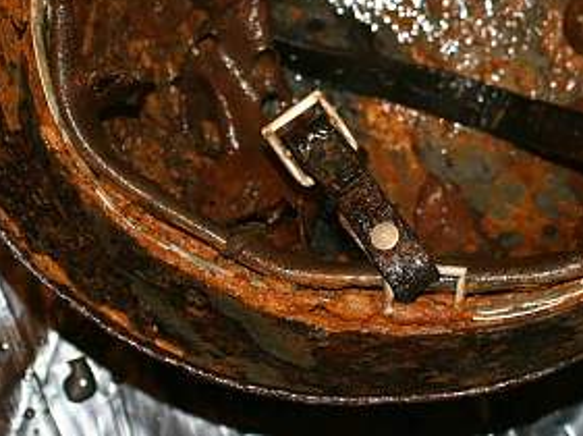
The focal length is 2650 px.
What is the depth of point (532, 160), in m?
0.835
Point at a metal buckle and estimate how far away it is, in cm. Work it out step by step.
Position in the image: (289, 119)
Opposite edges: (281, 160), (330, 104)
Apparent size = √((330 − 281)² + (160 − 104)²) = 74 px
Real size ≈ 2.1 cm
Depth = focal length × real size ÷ apparent size = 2650 × 2.1 ÷ 74 = 75.2 cm
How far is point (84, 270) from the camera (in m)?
0.716
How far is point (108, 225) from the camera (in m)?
0.727
